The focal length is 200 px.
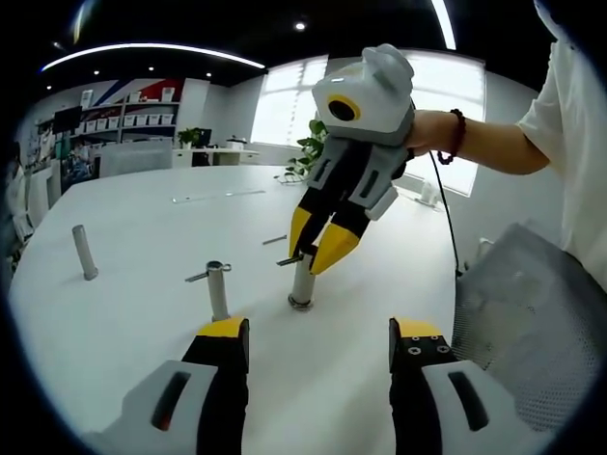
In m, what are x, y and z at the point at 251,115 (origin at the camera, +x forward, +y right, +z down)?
(4.047, -1.215, -2.551)

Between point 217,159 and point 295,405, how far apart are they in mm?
4159

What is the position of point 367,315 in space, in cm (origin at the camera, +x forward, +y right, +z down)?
(20.2, 6.9, 9.7)

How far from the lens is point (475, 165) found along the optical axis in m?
1.651

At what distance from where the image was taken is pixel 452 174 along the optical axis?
1877 mm

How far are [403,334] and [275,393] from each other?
0.100m

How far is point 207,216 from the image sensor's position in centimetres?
38.4

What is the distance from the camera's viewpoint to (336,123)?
160 millimetres

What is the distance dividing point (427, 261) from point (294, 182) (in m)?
0.658

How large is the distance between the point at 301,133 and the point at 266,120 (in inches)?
42.88

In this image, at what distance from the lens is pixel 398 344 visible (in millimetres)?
75

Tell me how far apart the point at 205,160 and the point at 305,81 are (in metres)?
2.346

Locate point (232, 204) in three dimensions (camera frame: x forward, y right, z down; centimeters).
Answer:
(47.2, -17.3, -5.5)

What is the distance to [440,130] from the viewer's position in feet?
0.549

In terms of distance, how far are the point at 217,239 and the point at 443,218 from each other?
1.014m

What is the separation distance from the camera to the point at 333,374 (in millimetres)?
131

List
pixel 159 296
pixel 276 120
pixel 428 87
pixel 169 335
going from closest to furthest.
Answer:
pixel 169 335 < pixel 159 296 < pixel 428 87 < pixel 276 120

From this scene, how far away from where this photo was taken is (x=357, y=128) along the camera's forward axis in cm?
15.1

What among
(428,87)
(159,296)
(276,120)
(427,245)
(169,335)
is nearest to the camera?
(169,335)

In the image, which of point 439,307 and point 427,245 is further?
point 427,245

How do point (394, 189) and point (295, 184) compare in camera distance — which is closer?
point (394, 189)

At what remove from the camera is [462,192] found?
1.827 meters

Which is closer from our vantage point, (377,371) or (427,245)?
(377,371)
